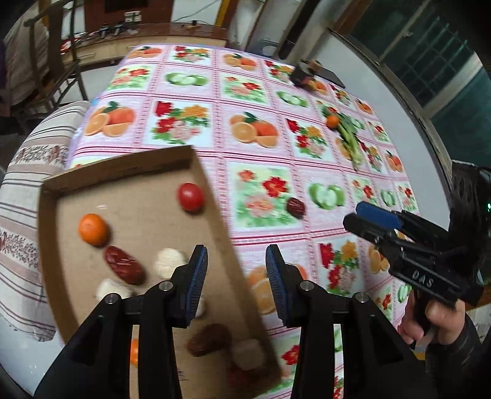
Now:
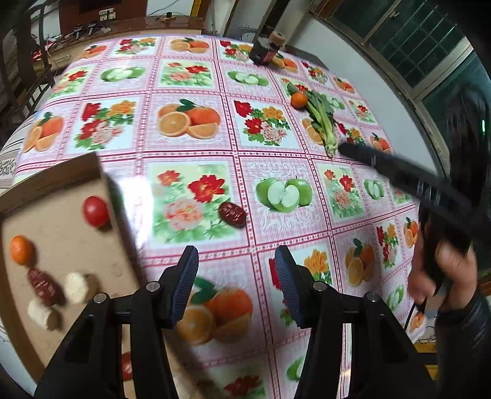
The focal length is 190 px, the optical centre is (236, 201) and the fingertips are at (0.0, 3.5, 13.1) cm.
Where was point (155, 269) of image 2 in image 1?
[240, 247]
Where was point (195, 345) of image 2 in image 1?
[263, 314]
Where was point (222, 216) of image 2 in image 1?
[288, 209]
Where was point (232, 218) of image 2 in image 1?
[297, 210]
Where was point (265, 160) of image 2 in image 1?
[312, 169]
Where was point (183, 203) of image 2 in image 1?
[259, 196]
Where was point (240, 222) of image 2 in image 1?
[299, 214]
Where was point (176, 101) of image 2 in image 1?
[241, 113]
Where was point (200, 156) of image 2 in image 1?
[267, 162]
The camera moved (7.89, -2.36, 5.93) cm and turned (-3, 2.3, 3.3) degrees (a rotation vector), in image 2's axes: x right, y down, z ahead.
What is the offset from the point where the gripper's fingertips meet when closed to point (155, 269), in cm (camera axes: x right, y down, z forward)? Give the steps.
Match in image 1: (240, 247)
Lens distortion: too large to triangulate
Estimated depth ≈ 17.1 cm
Right of the camera ≈ -8.2 cm
Down from the camera ≈ 6.9 cm
From the fingertips = (right, down, depth) - fingertips = (-8.2, 6.9, 17.1) - (0.0, 3.5, 13.1) = (-8.2, 3.4, 4.0) cm
If I closed now, would that point be between the fingertips? no
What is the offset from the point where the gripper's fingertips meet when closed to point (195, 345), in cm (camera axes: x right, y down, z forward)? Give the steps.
Match in image 1: (263, 314)
Lens distortion: too large to triangulate
Estimated depth ≈ 15.3 cm
Right of the camera ≈ -4.3 cm
Down from the camera ≈ 15.0 cm
From the fingertips = (right, down, depth) - fingertips = (-4.3, 15.0, 15.3) - (0.0, 3.5, 13.1) = (-4.3, 11.5, 2.2) cm
If I closed now, would that point be between the fingertips? no
